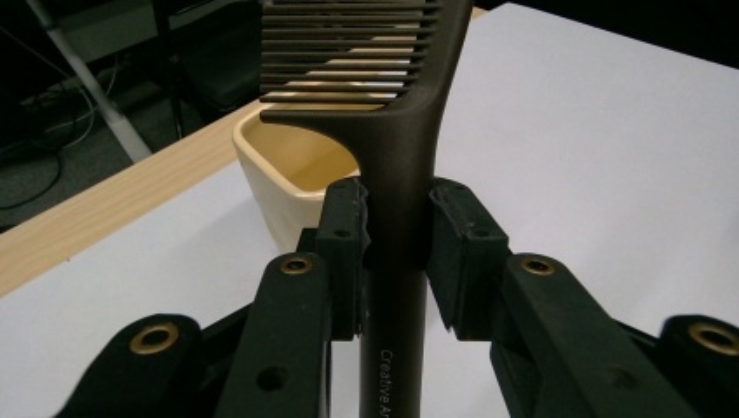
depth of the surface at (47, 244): 0.33 m
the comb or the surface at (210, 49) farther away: the surface at (210, 49)
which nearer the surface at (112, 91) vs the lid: lid not found
